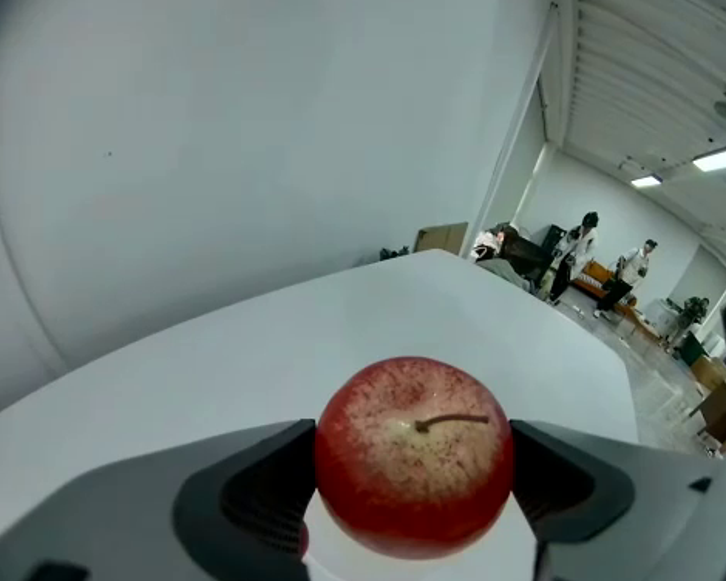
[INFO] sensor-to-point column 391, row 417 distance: 8cm.
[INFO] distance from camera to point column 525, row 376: 27cm.
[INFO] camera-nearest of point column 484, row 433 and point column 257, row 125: Point column 484, row 433.
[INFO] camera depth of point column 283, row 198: 43cm.
